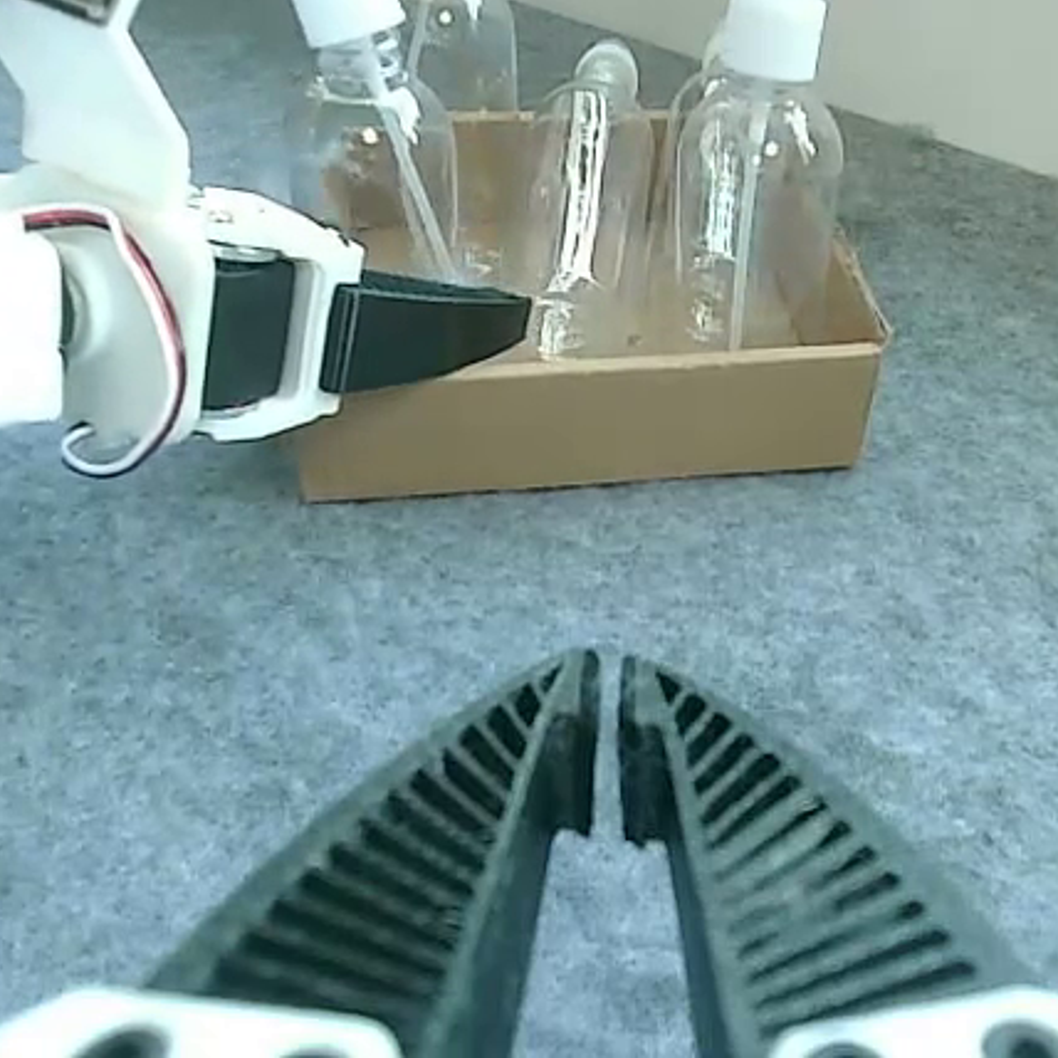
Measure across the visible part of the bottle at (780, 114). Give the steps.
True span ≈ 3.4 cm
Endpoints: (699, 105), (834, 120)
Apparent span = √((834 - 699)² + (120 - 105)²) = 136 px
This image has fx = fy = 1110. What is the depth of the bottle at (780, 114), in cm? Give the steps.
Distance from the camera = focal length × true span / apparent span = 1110 × 3.4 / 136 = 27.8 cm
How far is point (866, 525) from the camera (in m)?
0.296
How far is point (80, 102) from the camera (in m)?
0.199
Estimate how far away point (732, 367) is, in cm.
28.0
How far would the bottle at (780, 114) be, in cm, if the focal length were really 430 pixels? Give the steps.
Distance from the camera = focal length × true span / apparent span = 430 × 3.4 / 136 = 10.8 cm
